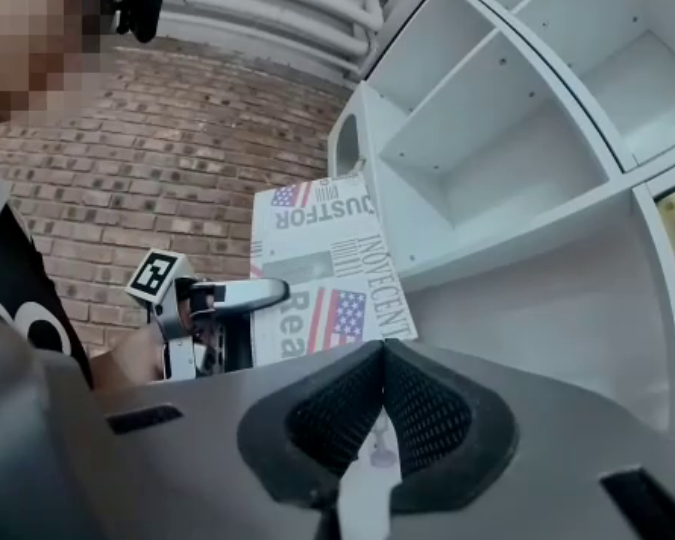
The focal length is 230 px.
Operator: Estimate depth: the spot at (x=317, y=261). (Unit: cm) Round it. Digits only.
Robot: 27
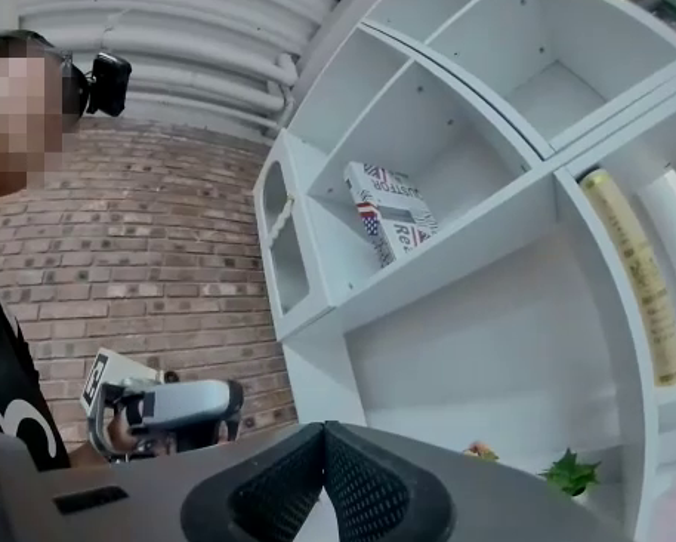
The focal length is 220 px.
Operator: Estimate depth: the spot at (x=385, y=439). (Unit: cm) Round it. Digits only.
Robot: 8
